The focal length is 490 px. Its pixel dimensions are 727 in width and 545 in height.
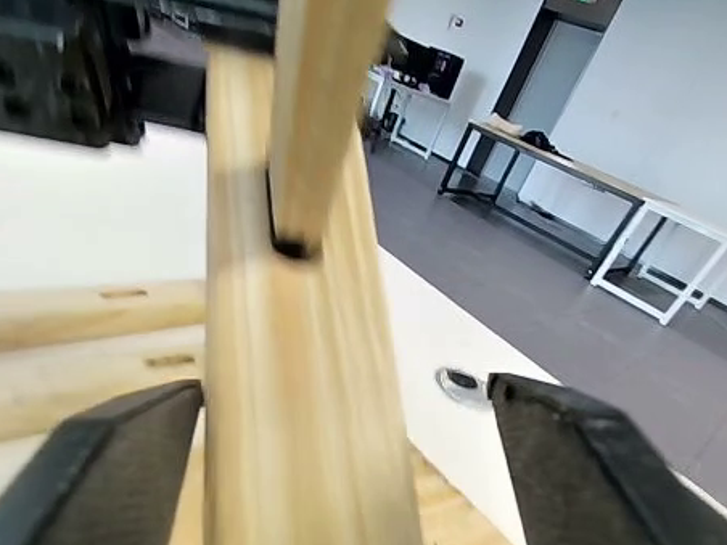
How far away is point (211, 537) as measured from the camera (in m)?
0.08

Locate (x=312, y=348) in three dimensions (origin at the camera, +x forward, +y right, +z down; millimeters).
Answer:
(99, -10, 16)

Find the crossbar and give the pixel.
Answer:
(335, 39)

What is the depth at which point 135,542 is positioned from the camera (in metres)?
0.07

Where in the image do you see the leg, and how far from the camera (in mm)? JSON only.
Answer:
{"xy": [312, 457], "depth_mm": 88}

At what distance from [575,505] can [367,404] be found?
4.2 cm

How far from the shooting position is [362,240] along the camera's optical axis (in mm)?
116

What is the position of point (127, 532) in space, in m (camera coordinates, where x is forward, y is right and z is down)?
(0.071, -0.036, 0.040)

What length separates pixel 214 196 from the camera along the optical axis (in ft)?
0.39

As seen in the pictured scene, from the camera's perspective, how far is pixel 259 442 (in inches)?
3.47

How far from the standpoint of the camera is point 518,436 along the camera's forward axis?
9.3cm

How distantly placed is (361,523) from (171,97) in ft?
0.45

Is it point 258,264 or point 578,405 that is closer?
point 578,405

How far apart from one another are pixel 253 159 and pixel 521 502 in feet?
0.32

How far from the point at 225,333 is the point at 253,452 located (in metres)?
0.03

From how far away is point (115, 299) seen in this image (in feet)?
1.07

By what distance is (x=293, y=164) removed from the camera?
0.324 feet

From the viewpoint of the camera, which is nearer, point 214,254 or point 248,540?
point 248,540
